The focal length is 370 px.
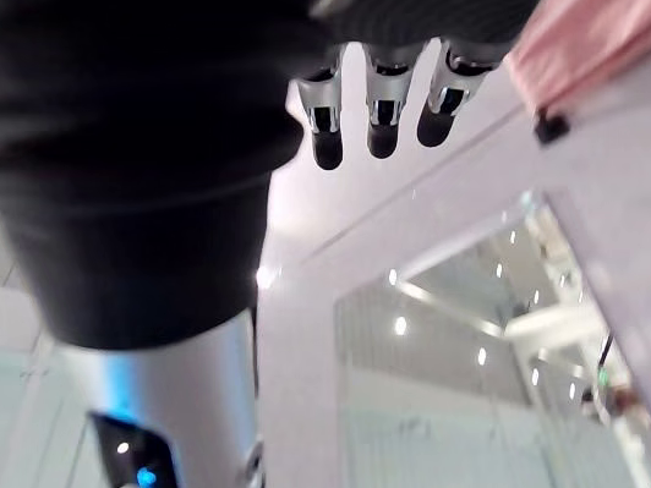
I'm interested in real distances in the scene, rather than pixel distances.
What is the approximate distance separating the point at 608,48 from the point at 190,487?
0.86 metres

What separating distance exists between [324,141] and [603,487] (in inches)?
24.43

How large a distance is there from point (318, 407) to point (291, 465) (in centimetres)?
16.4

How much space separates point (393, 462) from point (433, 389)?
174mm

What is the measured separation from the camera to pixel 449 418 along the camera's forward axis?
68.8cm

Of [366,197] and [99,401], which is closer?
[99,401]

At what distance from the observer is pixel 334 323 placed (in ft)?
3.31

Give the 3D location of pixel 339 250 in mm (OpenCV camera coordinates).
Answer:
(44, 19, 1098)

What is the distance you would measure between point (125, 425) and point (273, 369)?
113.1 centimetres

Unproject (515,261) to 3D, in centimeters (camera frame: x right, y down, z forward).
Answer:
(36.5, 3.3, 68.8)

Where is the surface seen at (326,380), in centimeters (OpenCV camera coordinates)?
(0.4, 35.9, 96.4)

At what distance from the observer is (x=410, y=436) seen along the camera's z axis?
737mm

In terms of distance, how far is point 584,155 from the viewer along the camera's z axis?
65.1 centimetres

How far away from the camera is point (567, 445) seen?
0.53 meters

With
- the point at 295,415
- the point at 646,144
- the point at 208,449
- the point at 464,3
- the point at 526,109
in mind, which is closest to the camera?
the point at 464,3

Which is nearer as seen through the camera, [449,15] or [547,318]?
[449,15]

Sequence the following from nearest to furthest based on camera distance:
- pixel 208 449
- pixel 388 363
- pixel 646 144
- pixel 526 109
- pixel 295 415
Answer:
pixel 208 449
pixel 646 144
pixel 526 109
pixel 388 363
pixel 295 415

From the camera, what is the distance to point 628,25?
1.969ft

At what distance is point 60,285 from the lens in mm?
65

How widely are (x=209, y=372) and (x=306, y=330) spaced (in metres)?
1.03

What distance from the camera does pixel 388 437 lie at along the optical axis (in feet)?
2.54

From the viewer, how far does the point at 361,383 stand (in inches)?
34.50

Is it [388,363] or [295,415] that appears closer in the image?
[388,363]
